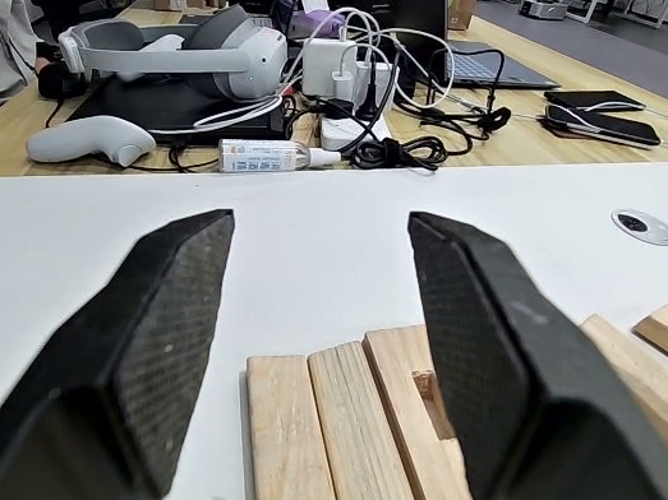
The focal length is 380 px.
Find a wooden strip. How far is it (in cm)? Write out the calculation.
Position in the image: (291, 471)
Opposite edges: (252, 435), (319, 429)
Span in pixels = sqrt((319 - 252)^2 + (435 - 429)^2) = 67 px
Physical span ≈ 3.4 cm
Distance from the camera = focal length * physical span / span in pixels = 380 * 3.4 / 67 = 19.3 cm
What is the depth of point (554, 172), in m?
0.49
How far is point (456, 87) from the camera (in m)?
0.76
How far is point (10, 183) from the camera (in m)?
0.38
